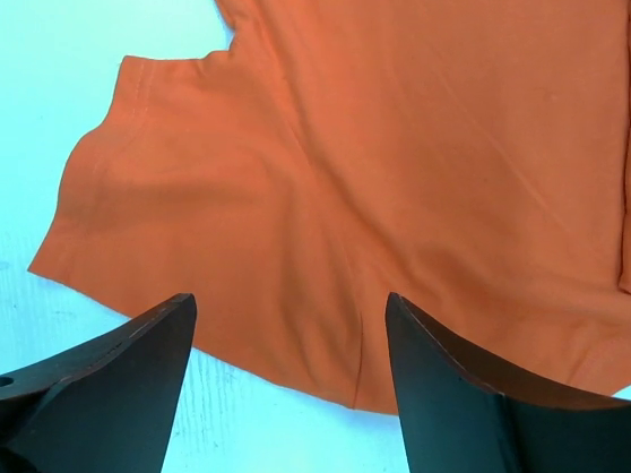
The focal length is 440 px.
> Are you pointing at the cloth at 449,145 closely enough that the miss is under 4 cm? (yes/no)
no
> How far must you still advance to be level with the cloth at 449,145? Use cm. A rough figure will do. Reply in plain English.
Still 13 cm.
